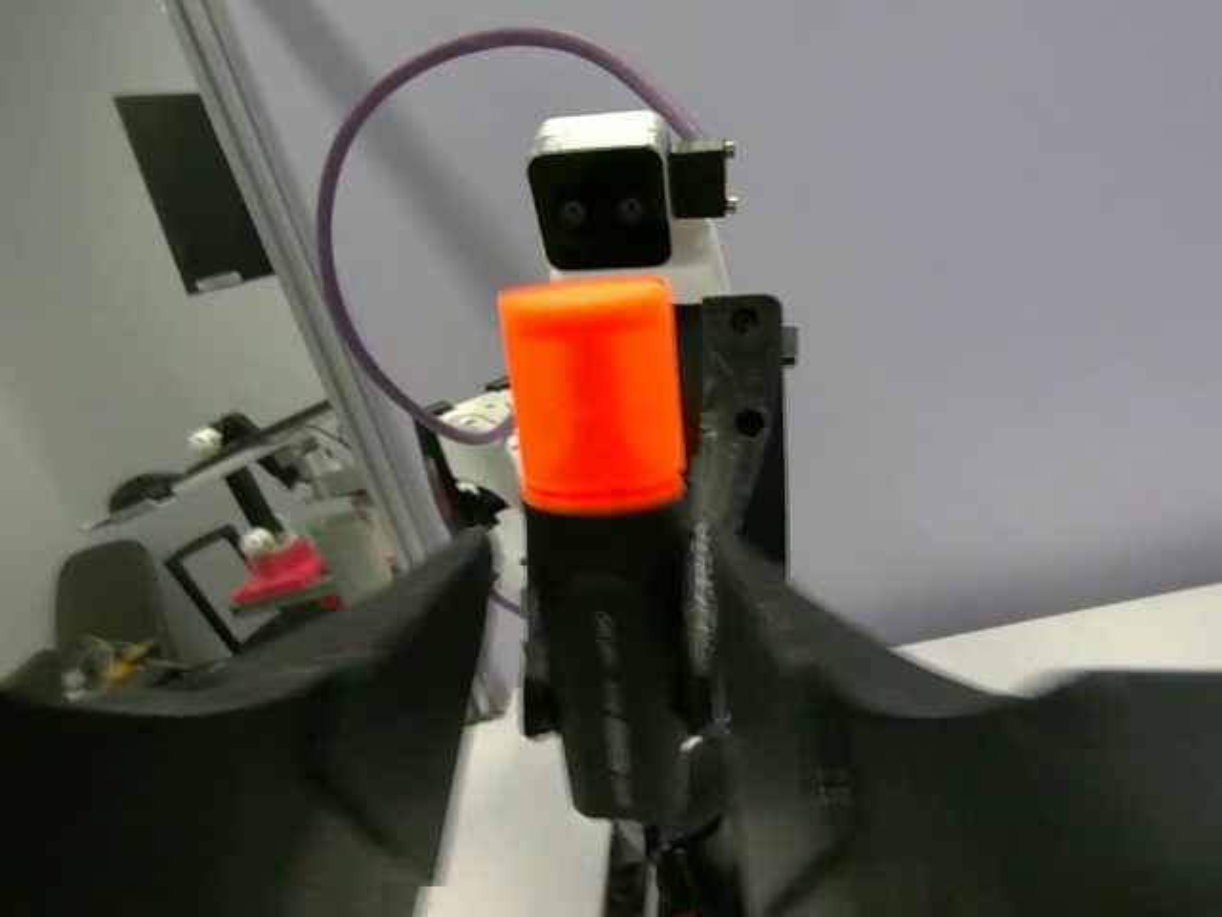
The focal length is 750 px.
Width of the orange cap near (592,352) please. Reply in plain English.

A gripper closing on the orange cap near (592,352) needs an opening of about 2.7cm.

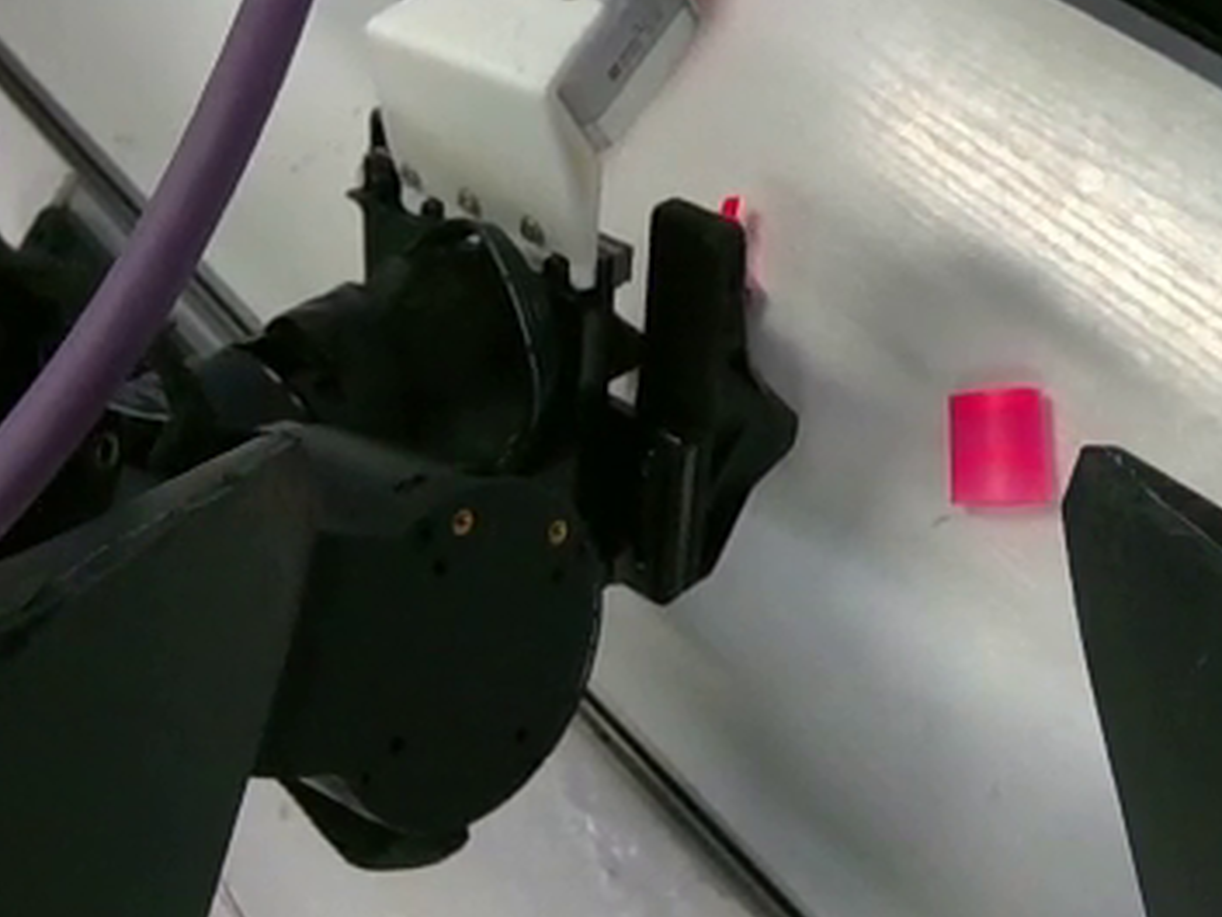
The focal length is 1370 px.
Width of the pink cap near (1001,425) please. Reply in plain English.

A gripper closing on the pink cap near (1001,425) needs an opening of about 2.7cm.

